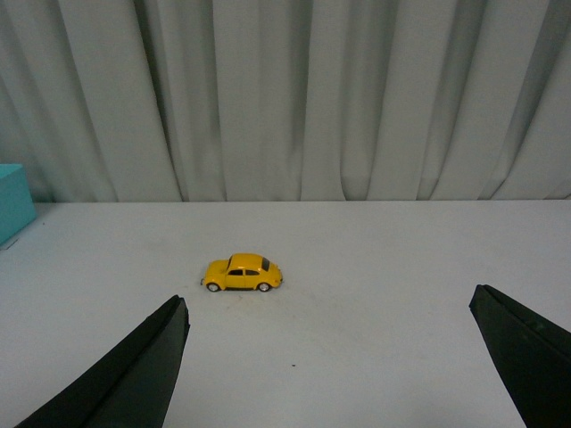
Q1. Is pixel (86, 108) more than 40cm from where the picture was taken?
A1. Yes.

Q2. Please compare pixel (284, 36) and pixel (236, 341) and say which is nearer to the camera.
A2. Pixel (236, 341).

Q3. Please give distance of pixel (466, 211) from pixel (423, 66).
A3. About 28.6cm.

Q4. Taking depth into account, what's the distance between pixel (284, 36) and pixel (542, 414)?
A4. About 53.7cm.

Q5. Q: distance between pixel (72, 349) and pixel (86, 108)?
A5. About 38.4cm.

